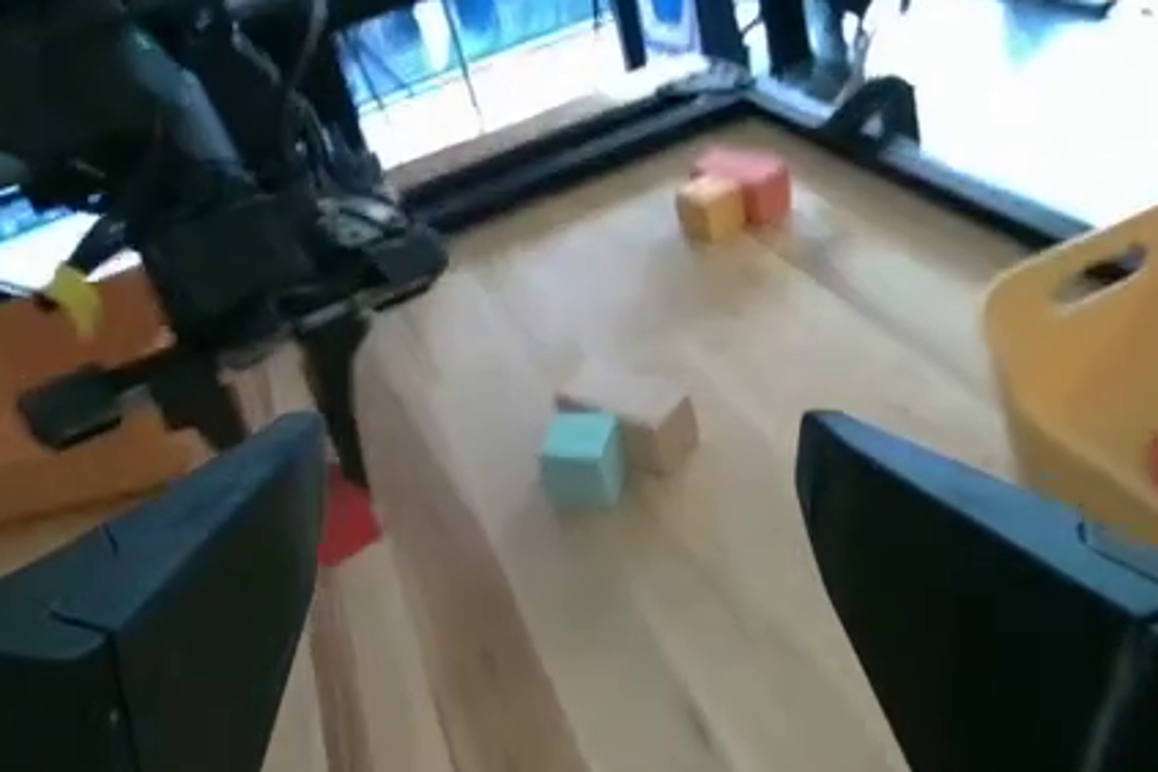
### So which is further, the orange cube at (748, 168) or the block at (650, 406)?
the orange cube

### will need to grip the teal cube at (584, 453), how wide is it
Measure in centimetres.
4 centimetres

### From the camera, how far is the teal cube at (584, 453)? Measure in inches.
15 inches

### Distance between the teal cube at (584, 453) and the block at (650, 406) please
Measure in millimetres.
39 millimetres

